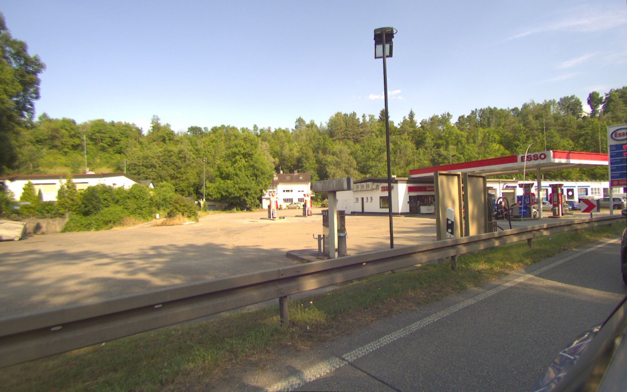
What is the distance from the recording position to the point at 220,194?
68162mm

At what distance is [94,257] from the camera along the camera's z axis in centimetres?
1227

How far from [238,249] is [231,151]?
57.8 meters

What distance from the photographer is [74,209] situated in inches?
1574

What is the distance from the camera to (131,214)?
137ft

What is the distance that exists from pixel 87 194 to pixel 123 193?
13.7 feet

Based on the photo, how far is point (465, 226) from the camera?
8323mm

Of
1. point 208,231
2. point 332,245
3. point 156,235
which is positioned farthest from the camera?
point 208,231

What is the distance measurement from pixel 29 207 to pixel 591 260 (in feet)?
168

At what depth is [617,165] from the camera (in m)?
24.0

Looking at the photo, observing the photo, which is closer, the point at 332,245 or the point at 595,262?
the point at 595,262

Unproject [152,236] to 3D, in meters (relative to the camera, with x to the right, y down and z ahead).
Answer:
(-9.50, 2.59, 19.65)

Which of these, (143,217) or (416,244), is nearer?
(416,244)

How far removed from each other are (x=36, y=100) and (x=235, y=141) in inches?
1793

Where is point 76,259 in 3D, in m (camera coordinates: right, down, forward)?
(-8.59, 2.37, 11.95)

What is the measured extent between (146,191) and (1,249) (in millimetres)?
29771

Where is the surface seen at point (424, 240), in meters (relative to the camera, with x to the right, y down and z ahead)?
(5.16, 2.10, 14.57)

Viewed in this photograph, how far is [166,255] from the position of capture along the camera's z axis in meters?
12.4

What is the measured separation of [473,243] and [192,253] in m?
10.1

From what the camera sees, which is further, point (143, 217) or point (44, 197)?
point (44, 197)

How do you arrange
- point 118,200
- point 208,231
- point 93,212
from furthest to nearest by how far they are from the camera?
point 118,200 → point 93,212 → point 208,231

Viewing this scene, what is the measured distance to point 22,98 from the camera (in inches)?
937

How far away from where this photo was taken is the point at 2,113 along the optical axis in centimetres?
1992
